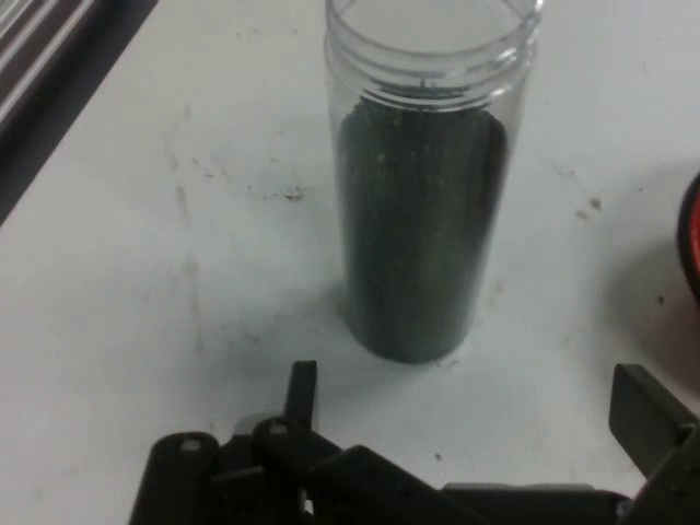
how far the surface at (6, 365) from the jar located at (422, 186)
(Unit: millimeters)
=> 233 mm
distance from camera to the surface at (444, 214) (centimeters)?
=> 22.6 cm
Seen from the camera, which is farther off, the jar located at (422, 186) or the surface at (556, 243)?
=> the surface at (556, 243)
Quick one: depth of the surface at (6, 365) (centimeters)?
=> 32.4 cm
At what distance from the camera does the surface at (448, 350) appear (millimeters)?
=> 315 mm
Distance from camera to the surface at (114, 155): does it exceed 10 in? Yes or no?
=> yes
